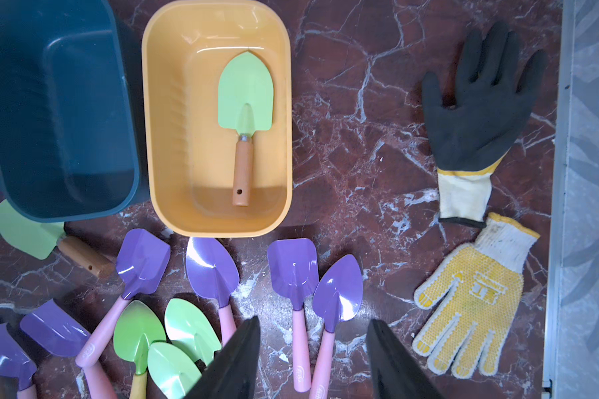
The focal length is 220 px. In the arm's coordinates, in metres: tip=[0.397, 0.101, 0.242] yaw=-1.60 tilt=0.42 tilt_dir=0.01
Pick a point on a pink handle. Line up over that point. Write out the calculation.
Pink handle: pixel (94, 346)
Where the gripper would land: (316, 229)
Offset right in the image ≈ -0.313 m
Offset up in the image ≈ -0.155 m
Image right, in the arm's axes = (cos(yaw), sin(yaw)) = (cos(-1.60), sin(-1.60)) = (-0.029, -1.000)
Image up, in the arm's axes = (-sin(yaw), cos(yaw)) = (1.000, -0.029)
Move = offset right × image right + offset up × image up = -0.313 × (-0.029, -1.000) + (-0.155) × (1.000, -0.029) = (-0.146, 0.317) m
New position = tip + move = (0.397, 0.101) + (-0.146, 0.317) = (0.251, 0.418) m
Length of the move = √((-0.146)² + 0.317²) = 0.349 m
Lined up already (within 0.02 m)? 0.349 ≥ 0.02, so no
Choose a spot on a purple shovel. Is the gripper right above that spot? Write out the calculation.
Purple shovel: pixel (340, 288)
Where the gripper would land: (316, 229)
Offset right in the image ≈ 0.036 m
Offset up in the image ≈ -0.079 m
Image right, in the arm's axes = (cos(yaw), sin(yaw)) = (cos(-1.60), sin(-1.60)) = (-0.029, -1.000)
Image up, in the arm's axes = (-sin(yaw), cos(yaw)) = (1.000, -0.029)
Move = offset right × image right + offset up × image up = 0.036 × (-0.029, -1.000) + (-0.079) × (1.000, -0.029) = (-0.080, -0.034) m
New position = tip + move = (0.397, 0.101) + (-0.080, -0.034) = (0.317, 0.067) m
Length of the move = √((-0.080)² + (-0.034)²) = 0.087 m
Lined up (within 0.02 m)? 0.087 ≥ 0.02, so no
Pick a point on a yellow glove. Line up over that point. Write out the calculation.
Yellow glove: pixel (478, 275)
Where the gripper would land: (316, 229)
Offset right in the image ≈ 0.236 m
Offset up in the image ≈ -0.058 m
Image right, in the arm's axes = (cos(yaw), sin(yaw)) = (cos(-1.60), sin(-1.60)) = (-0.029, -1.000)
Image up, in the arm's axes = (-sin(yaw), cos(yaw)) = (1.000, -0.029)
Move = offset right × image right + offset up × image up = 0.236 × (-0.029, -1.000) + (-0.058) × (1.000, -0.029) = (-0.065, -0.234) m
New position = tip + move = (0.397, 0.101) + (-0.065, -0.234) = (0.332, -0.133) m
Length of the move = √((-0.065)² + (-0.234)²) = 0.243 m
Lined up already (within 0.02 m)? 0.243 ≥ 0.02, so no
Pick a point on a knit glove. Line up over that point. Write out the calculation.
Knit glove: pixel (473, 132)
Where the gripper would land: (316, 229)
Offset right in the image ≈ 0.205 m
Offset up in the image ≈ 0.127 m
Image right, in the arm's axes = (cos(yaw), sin(yaw)) = (cos(-1.60), sin(-1.60)) = (-0.029, -1.000)
Image up, in the arm's axes = (-sin(yaw), cos(yaw)) = (1.000, -0.029)
Move = offset right × image right + offset up × image up = 0.205 × (-0.029, -1.000) + 0.127 × (1.000, -0.029) = (0.121, -0.209) m
New position = tip + move = (0.397, 0.101) + (0.121, -0.209) = (0.518, -0.108) m
Length of the move = √(0.121² + (-0.209)²) = 0.241 m
Lined up already (within 0.02 m)? 0.241 ≥ 0.02, so no
